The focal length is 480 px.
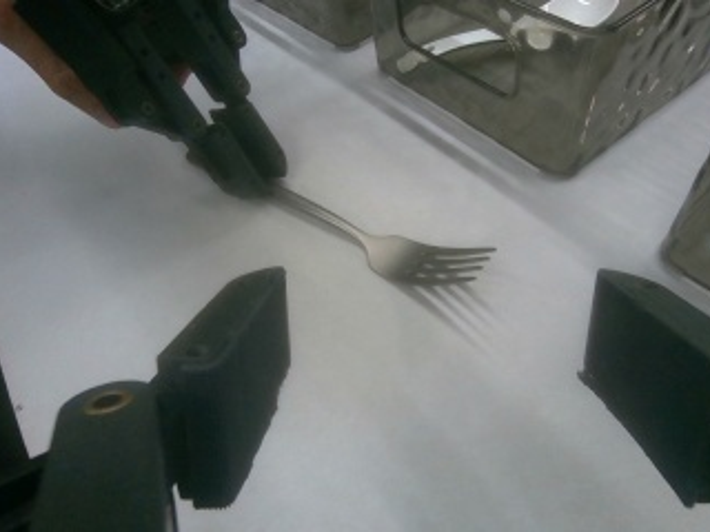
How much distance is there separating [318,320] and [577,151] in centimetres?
14.3

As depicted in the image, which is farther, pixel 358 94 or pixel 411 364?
pixel 358 94

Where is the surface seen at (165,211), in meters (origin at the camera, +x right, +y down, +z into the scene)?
(-0.098, -0.028, 0.259)

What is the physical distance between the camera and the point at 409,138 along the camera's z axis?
26.6 cm

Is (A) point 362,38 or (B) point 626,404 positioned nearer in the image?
(B) point 626,404

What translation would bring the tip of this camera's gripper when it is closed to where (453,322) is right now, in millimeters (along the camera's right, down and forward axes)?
(22, 16, 83)

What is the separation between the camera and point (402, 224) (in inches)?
9.04

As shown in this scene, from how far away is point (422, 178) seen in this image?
246mm

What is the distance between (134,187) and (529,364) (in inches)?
8.87

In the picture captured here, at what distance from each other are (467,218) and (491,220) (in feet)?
0.038

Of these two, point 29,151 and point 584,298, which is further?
point 29,151

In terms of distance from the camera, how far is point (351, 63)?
0.318 m

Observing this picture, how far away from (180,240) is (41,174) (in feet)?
0.379

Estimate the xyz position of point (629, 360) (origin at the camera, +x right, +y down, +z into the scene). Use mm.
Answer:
(50, 17, 84)

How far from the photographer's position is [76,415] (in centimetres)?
6.5

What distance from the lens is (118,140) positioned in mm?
302

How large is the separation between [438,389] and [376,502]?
45 mm

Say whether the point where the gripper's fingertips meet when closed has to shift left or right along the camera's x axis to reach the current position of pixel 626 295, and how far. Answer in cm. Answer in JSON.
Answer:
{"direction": "right", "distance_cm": 3.2}

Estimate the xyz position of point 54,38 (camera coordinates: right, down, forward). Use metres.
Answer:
(-0.105, -0.080, 0.178)

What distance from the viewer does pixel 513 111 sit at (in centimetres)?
22.6

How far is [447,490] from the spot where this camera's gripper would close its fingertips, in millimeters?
84

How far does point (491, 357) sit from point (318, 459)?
0.074 meters

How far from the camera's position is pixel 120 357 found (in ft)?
0.689

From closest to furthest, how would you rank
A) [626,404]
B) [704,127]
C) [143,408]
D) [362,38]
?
1. [143,408]
2. [626,404]
3. [704,127]
4. [362,38]

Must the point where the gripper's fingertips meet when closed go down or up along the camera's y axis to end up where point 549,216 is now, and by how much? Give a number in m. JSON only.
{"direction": "up", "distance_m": 0.030}

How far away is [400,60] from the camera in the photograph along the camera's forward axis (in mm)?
280

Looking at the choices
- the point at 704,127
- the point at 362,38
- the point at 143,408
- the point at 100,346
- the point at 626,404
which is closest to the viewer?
the point at 143,408
